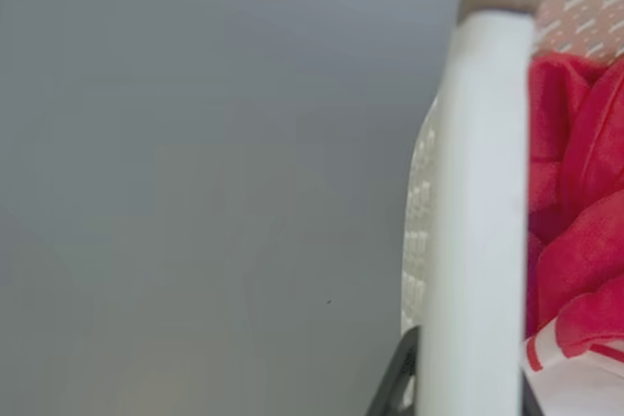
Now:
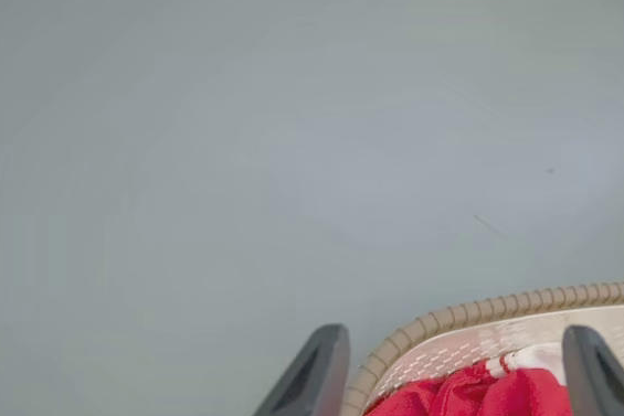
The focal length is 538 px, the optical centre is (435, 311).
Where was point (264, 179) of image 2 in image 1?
out of view
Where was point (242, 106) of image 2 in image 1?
out of view
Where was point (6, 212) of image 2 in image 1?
out of view
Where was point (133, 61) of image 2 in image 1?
out of view
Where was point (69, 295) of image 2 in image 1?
out of view
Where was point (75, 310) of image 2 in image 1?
out of view
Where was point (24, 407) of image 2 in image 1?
out of view
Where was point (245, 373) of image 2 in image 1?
[216, 95]
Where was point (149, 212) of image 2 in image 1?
out of view
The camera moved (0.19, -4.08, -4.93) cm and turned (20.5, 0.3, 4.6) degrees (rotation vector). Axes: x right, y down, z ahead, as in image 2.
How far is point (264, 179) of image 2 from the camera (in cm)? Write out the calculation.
Match in image 1: out of view, so can't triangulate
Depth ≈ 40.3 cm
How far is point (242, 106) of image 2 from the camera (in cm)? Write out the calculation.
Match in image 1: out of view, so can't triangulate
Depth ≈ 41.5 cm
